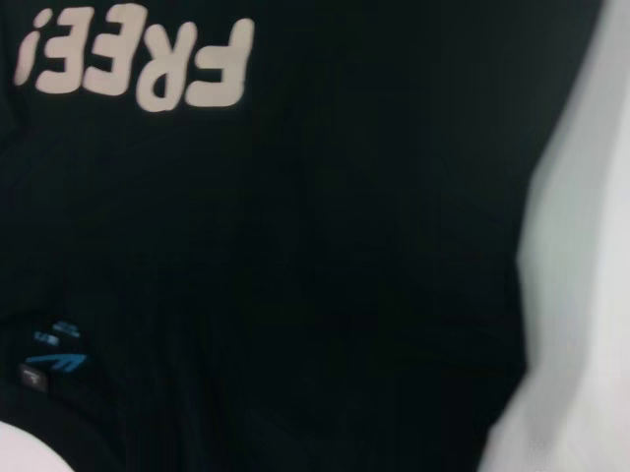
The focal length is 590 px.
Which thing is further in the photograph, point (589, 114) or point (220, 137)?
point (220, 137)

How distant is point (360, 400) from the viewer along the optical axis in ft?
0.78

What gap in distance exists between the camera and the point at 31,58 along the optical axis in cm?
37.3

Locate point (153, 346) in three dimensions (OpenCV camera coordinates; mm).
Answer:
(-81, 52, 288)

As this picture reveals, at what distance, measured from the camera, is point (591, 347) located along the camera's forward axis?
0.21 m

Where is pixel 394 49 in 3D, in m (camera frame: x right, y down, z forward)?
(0.032, -0.083, 0.265)

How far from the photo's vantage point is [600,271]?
0.21 meters

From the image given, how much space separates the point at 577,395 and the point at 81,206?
26.1 cm

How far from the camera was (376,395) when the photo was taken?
236mm

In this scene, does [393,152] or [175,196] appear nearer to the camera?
[393,152]

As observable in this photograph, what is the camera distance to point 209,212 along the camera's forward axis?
29.0 centimetres

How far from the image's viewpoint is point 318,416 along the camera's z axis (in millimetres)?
244

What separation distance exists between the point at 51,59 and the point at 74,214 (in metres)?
0.10

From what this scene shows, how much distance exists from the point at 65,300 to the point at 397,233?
185 millimetres

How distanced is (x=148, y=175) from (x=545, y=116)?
0.20 m

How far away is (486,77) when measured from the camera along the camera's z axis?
244 millimetres

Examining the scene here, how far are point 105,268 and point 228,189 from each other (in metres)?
0.08

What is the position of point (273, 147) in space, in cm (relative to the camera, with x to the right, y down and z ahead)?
(-2.3, -4.3, 28.2)

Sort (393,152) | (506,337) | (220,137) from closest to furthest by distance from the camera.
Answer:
(506,337), (393,152), (220,137)

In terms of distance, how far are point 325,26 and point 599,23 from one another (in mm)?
119

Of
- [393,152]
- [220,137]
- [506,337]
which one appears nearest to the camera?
[506,337]

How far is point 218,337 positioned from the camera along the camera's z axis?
27.3 cm
